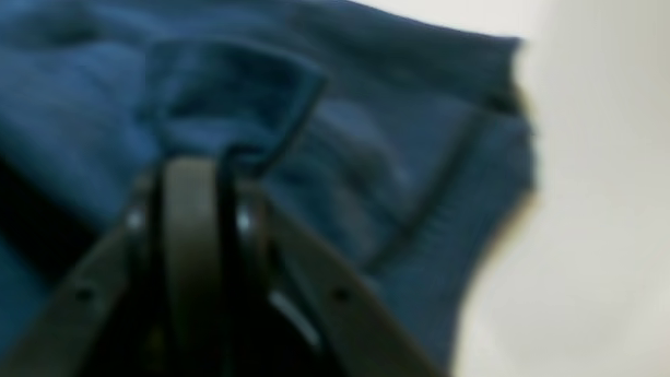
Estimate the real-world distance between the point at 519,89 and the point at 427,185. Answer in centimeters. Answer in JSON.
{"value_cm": 7.3}
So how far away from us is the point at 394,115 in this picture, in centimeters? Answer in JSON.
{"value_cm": 23.8}
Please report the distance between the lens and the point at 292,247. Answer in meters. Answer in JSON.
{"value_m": 0.092}
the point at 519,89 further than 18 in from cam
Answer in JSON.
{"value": false}
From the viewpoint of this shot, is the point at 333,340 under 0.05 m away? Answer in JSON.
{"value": false}
